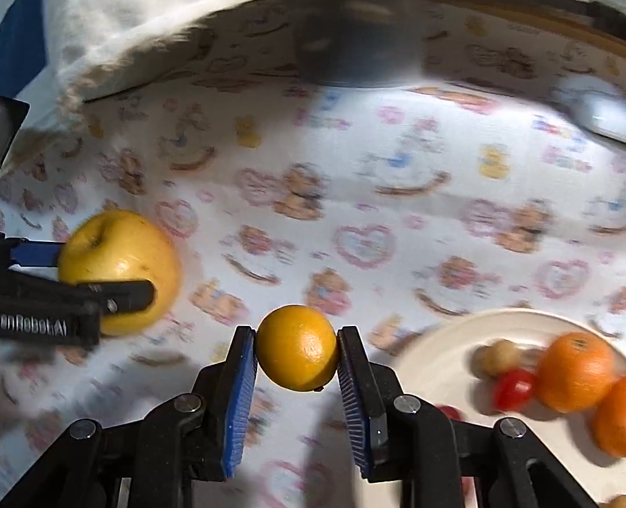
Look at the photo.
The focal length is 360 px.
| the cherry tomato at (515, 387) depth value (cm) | 15.8 |
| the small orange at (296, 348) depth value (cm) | 10.6 |
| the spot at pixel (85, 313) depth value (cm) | 12.9 |
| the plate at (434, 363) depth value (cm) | 18.7 |
